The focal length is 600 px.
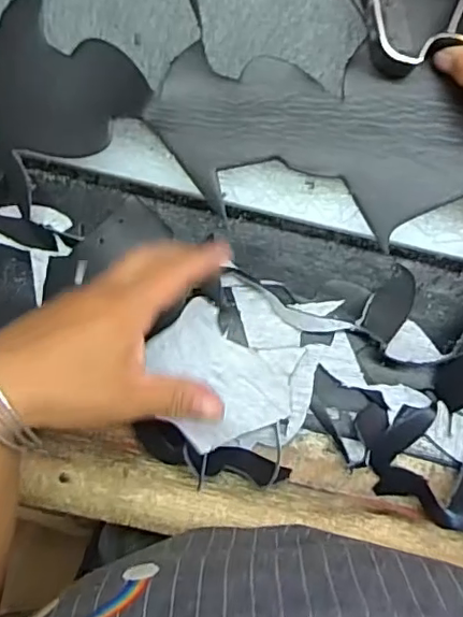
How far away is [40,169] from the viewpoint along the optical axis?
45.0cm

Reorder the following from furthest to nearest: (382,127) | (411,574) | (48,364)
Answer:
(382,127) > (48,364) > (411,574)

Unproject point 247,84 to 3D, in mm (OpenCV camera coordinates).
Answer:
(11, -153, 405)

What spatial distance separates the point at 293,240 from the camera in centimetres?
44.3

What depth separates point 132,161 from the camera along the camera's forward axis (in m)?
0.41

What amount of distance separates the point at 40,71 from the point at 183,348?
214 millimetres

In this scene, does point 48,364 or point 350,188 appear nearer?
point 48,364

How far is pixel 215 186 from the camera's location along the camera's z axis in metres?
0.41

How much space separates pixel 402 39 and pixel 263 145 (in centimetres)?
11.0

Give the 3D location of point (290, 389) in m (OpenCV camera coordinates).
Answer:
(0.042, 0.058, 0.431)

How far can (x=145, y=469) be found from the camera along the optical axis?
0.42 meters

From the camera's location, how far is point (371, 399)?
431mm

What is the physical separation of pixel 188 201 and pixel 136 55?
0.11 m

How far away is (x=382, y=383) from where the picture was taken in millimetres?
428

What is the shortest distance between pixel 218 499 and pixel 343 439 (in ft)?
0.32

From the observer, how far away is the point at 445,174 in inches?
15.62

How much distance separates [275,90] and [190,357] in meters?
0.19

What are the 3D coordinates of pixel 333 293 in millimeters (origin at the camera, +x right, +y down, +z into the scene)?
(76, -11, 444)

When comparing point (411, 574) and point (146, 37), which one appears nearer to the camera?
point (411, 574)

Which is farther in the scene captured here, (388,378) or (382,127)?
(388,378)

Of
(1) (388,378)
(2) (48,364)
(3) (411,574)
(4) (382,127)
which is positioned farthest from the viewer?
(1) (388,378)

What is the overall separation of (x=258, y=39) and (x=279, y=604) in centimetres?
33.9

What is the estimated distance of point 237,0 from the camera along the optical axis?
399mm
